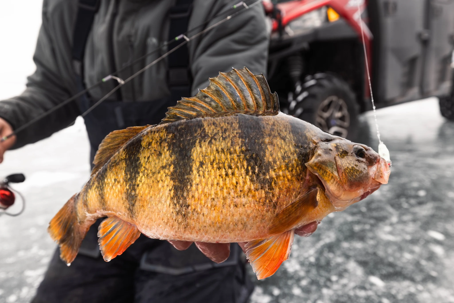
Let me know the depth of the atv tire near (327,105). Give it in metres. Format: JSON
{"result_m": 4.16}
